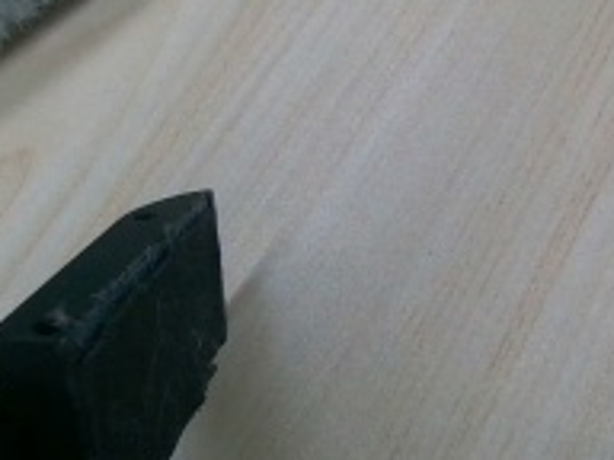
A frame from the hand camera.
As for the spot at pixel column 68, row 292 and the spot at pixel column 167, row 4, the farther away is the spot at pixel column 167, row 4.
In this image, the depth of the spot at pixel column 251, row 378 is roughly 11 cm.
From the look of it, the spot at pixel column 68, row 174 is 13 cm from the camera.
The spot at pixel column 574, row 55 and the spot at pixel column 119, row 253 differ in depth, and the closer of them is the spot at pixel column 119, row 253.
A straight line from the spot at pixel column 251, row 378 to the spot at pixel column 167, row 4 would be 8 cm long.
The distance from the camera to the spot at pixel column 538, row 55 comes out to 12 cm.
The spot at pixel column 68, row 292 and the spot at pixel column 68, row 174 are 6 cm apart.
The straight-line distance between the spot at pixel column 119, row 253 and the spot at pixel column 538, row 55 is 8 cm.
